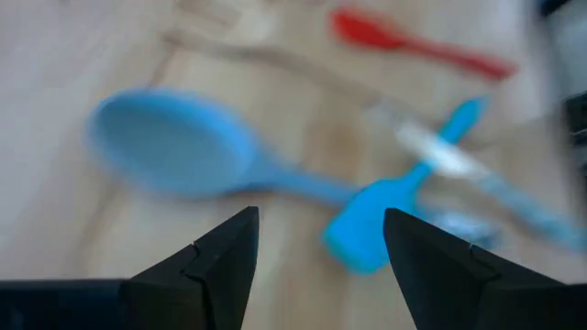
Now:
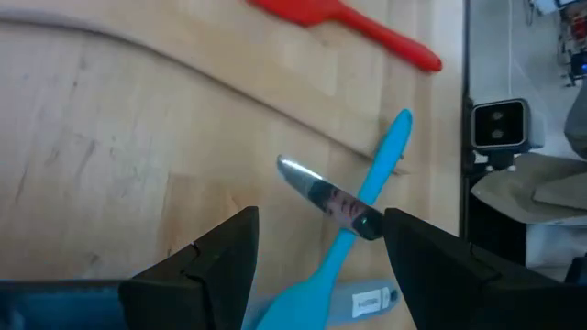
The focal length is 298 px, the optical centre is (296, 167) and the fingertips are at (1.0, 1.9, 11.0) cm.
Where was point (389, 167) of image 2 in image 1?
[465, 125]
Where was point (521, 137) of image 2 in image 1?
out of view
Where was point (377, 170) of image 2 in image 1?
[453, 125]
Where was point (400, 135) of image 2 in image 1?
[470, 112]
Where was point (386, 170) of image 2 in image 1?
[463, 126]
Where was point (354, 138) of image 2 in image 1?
[429, 110]
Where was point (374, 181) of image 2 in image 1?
[453, 130]
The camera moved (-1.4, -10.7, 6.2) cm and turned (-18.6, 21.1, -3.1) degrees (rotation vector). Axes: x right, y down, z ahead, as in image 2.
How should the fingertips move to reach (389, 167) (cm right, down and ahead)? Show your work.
Match in image 1: (465, 125)
Lens distortion: small
With the camera's turn undone = (465, 125) rotated by (18.6, -21.1, 3.1) degrees = (353, 36)
Parallax in y = 36 - 167 = -131 px
Pixels from centre = 36 - 167 = -131 px
Depth = (focal length * move down - pixels from centre * move ahead) / parallax = (298 * (-10.7) - (-131) * 6.2) / (-131) = (-3188.6 - (-812.2)) / (-131) = -2376.4 / (-131) = 18.1 cm
Right of the camera = (x - centre x) * depth / focal length = (389 - 296) * 18.1 / 298 = 5.6 cm
Down from the camera = (y - centre y) * depth / focal length = (167 - 167) * 18.1 / 298 = 0.0 cm
From the fingertips = (right, down, depth) - fingertips = (5.6, 0.0, 18.1) - (1.0, 1.9, 11.0) = (4.6, -1.9, 7.1) cm
Between the fingers? no
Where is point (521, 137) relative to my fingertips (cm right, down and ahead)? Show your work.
Match in image 1: out of view, so can't triangulate
Depth by eye ~ 26.1 cm
Right of the camera ~ 20.0 cm
Down from the camera ~ -2.7 cm
From the fingertips = (right, down, depth) - fingertips = (20.0, -2.7, 26.1) - (1.0, 1.9, 11.0) = (19.0, -4.6, 15.1) cm
Between the fingers? no
